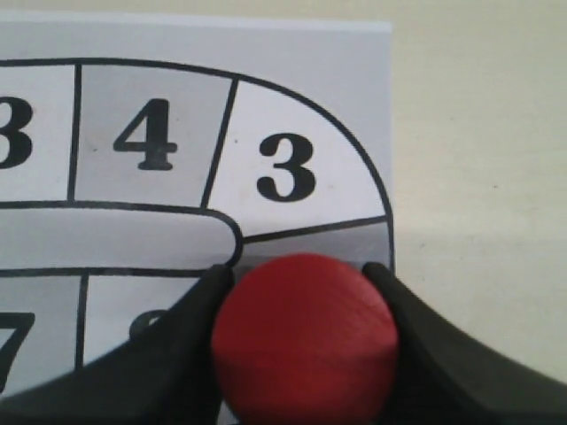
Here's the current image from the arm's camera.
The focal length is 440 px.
1. Estimate the distance between the camera and pixel (50, 49). No need to be exact. Answer in a sentence.
Relative to the camera, pixel (50, 49) sits at a depth of 144 mm.
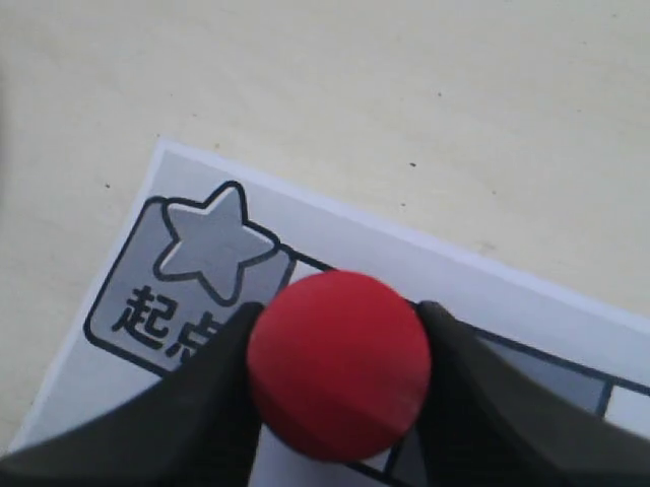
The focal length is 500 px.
2. Estimate the distance between the camera and pixel (249, 142). No need to be exact. Answer in a sentence.
Relative to the camera, pixel (249, 142) sits at a depth of 165 mm.
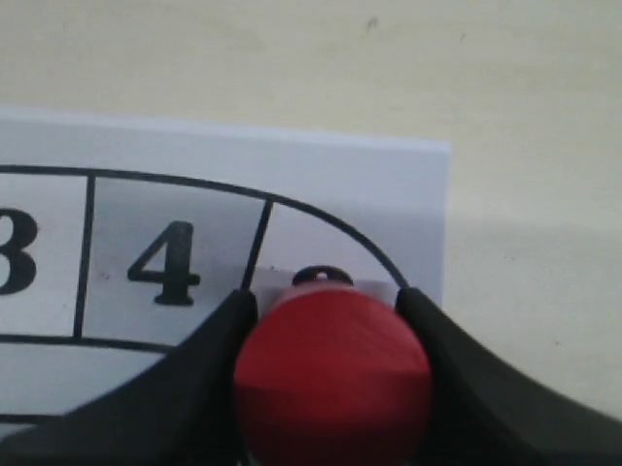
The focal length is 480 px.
3. Estimate the distance between the camera and pixel (261, 96). No need to be exact. Answer in a sentence.
Relative to the camera, pixel (261, 96) sits at a depth of 141 mm.
